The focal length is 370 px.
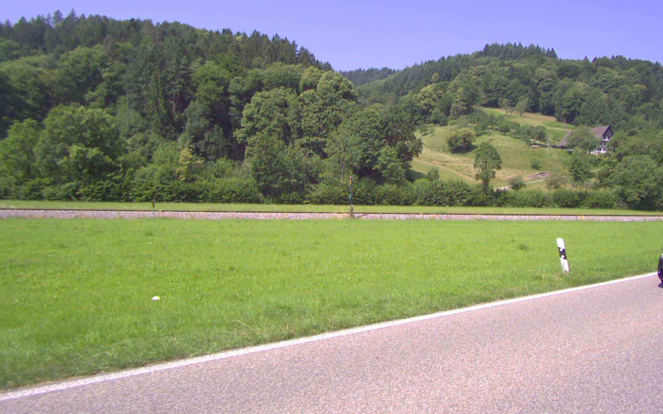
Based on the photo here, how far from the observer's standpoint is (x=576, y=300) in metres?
6.31

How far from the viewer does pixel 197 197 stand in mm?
70310

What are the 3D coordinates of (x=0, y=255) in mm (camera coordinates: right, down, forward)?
(-11615, 1652, 12865)

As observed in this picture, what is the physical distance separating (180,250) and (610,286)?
13732 mm

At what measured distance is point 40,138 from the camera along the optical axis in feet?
215

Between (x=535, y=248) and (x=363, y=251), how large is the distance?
30.6 feet

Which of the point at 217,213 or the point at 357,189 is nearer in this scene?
the point at 217,213

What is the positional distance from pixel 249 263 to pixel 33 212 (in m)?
36.7

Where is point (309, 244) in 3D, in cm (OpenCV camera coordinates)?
(-105, 174, 1783)

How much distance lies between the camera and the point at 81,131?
6584 centimetres

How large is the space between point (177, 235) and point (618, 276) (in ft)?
62.2

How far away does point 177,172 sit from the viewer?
71453 mm

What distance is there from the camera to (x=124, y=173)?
6829 cm

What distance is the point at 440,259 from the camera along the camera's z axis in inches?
573

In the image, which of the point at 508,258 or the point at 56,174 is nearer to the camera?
the point at 508,258

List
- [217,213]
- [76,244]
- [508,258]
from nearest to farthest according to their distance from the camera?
[508,258] < [76,244] < [217,213]

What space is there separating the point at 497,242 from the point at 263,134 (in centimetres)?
6207

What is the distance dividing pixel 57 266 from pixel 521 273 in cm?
1295

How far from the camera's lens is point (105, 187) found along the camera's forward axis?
67.0m

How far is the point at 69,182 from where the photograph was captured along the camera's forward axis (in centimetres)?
6645

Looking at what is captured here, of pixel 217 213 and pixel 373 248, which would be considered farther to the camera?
pixel 217 213

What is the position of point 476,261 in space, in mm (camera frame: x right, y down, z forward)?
(5405, 1948, 14107)

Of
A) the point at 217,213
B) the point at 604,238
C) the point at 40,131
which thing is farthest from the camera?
the point at 40,131
